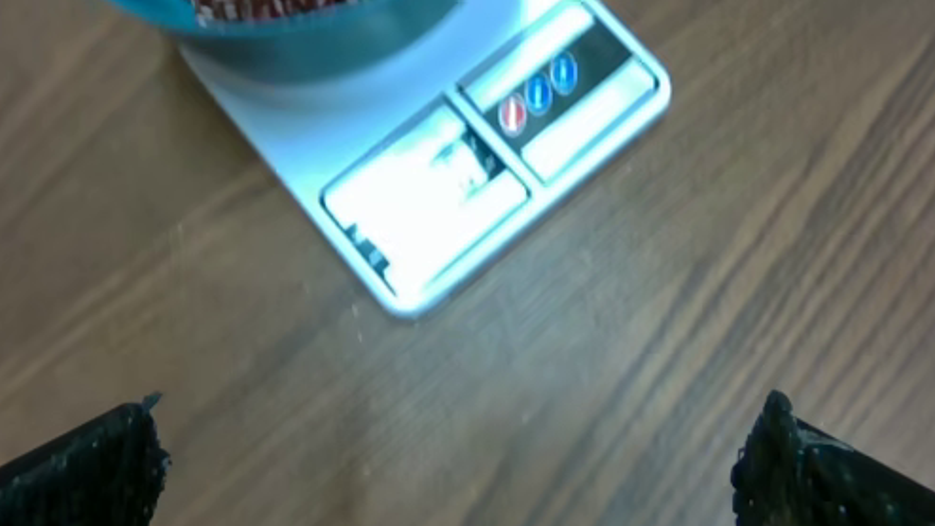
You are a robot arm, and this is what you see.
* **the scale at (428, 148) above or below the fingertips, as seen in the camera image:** Above.
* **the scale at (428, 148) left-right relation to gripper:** Left.
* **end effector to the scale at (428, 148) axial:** 16.8 centimeters.
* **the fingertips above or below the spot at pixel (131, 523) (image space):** Above.
